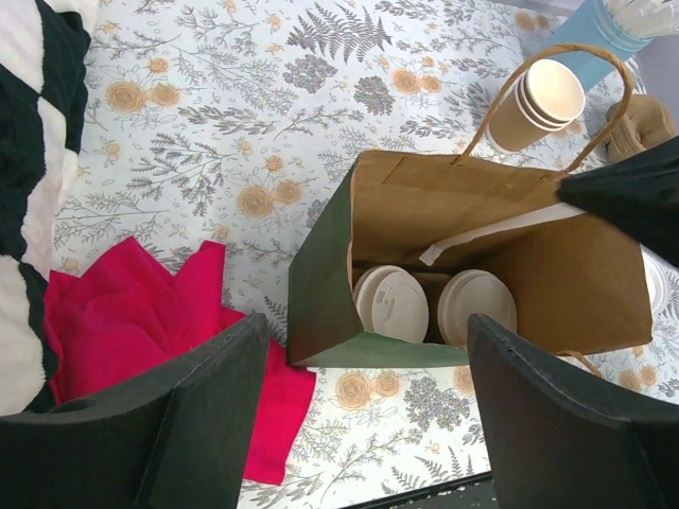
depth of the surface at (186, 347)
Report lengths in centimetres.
Depth: 43.1cm.
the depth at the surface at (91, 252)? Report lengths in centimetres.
46.8cm, roughly.
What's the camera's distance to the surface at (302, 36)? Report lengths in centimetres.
Roughly 61.4cm from the viewpoint.
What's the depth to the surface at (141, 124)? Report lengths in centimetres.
The depth is 51.9cm.
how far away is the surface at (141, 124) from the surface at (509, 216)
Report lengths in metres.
roughly 0.404m
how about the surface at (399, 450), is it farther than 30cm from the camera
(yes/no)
yes
